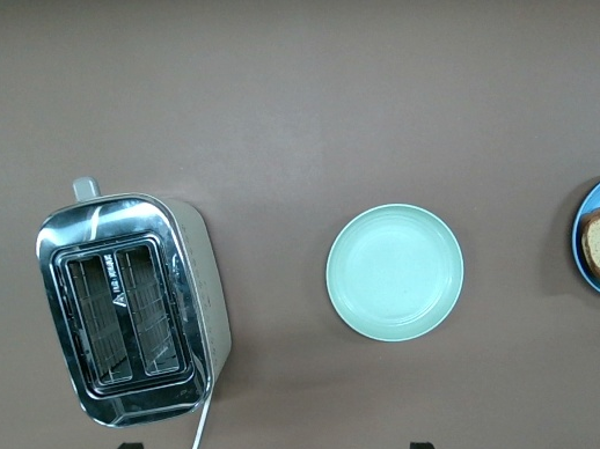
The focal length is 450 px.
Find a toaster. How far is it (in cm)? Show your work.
Position in the image: (134, 294)
Opposite edges: (110, 196), (166, 418)
Span in the image = √((166 - 110)² + (418 - 196)²) = 229 px
Real span ≈ 24.5 cm
Distance from the camera = focal length · real span / span in the image = 450 · 24.5 / 229 = 48.1 cm
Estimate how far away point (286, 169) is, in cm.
63.8
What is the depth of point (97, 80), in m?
0.612
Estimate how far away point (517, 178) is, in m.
0.652
